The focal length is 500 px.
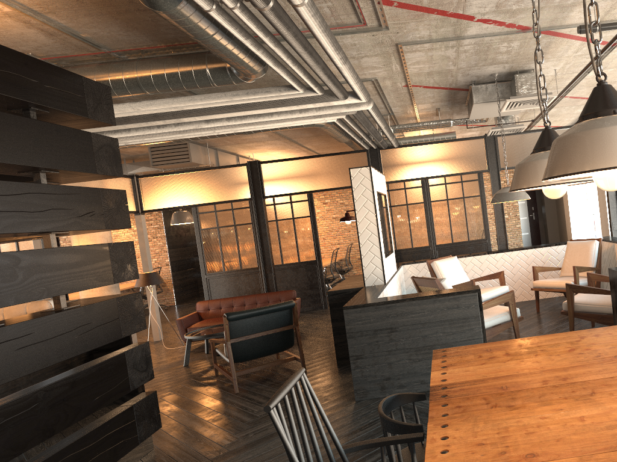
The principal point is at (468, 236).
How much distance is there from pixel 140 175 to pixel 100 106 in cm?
528

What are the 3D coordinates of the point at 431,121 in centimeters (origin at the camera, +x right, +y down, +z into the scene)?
(-55, -175, 765)

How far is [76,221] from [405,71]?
11.0 ft

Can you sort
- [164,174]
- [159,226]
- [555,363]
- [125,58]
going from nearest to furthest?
1. [555,363]
2. [125,58]
3. [164,174]
4. [159,226]

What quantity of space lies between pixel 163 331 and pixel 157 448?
6.17 metres

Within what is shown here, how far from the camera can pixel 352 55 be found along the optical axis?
473cm

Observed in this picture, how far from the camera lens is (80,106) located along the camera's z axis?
3381 millimetres

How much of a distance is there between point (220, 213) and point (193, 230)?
6.00 metres

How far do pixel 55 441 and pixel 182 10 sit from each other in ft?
8.43

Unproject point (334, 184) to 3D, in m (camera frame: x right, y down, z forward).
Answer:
(-2.22, -0.85, 8.34)

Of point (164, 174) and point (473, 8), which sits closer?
point (473, 8)

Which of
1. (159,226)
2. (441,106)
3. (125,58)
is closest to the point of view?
(125,58)

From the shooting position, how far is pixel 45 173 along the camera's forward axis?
3.17 meters

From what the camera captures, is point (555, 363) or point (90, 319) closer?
point (555, 363)

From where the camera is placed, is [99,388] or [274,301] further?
[274,301]

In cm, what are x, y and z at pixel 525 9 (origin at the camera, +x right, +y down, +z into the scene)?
(47, -188, 414)

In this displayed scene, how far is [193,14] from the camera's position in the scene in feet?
9.17

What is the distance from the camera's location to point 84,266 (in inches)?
128

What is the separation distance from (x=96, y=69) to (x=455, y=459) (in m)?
4.21

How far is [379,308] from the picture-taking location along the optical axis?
14.0 ft

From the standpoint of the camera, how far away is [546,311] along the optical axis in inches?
272

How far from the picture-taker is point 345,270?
12.1 m

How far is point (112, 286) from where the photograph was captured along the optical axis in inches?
296
